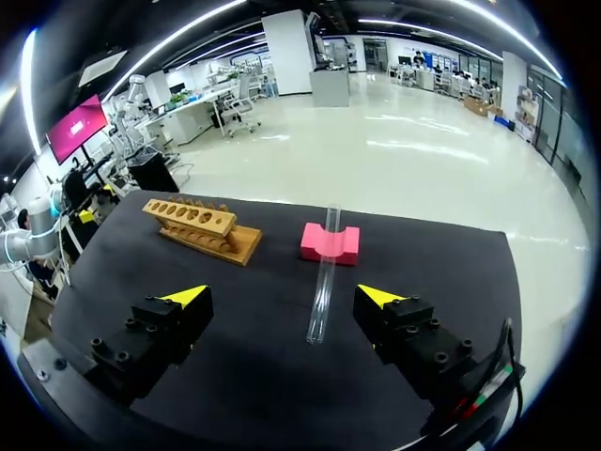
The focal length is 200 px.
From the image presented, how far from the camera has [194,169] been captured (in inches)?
92.68

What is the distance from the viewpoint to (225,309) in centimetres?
25.4

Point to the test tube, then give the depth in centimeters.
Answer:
[321, 283], 26.0 centimeters

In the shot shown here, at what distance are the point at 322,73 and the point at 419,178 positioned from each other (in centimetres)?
264.7

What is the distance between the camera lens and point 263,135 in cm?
271.5

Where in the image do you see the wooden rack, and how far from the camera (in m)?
(199, 226), 0.260 m

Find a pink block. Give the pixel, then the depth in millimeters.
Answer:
[329, 242], 281 millimeters

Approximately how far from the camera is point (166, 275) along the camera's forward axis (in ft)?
1.01

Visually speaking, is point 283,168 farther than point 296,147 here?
No

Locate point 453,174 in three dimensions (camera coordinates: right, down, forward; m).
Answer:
(1.780, -0.483, 1.559)

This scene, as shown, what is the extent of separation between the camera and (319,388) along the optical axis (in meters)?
0.16

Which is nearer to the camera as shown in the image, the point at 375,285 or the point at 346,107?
the point at 375,285

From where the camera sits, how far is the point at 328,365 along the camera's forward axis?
184 mm

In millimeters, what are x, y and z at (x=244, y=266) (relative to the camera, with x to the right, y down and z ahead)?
(-69, 75, 302)

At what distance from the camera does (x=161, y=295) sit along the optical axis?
0.28 m

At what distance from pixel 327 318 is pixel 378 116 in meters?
3.41

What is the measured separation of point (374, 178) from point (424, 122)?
2133 millimetres

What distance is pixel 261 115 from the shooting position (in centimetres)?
349.6

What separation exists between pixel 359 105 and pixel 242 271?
3.95m

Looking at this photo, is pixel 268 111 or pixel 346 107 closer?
pixel 346 107
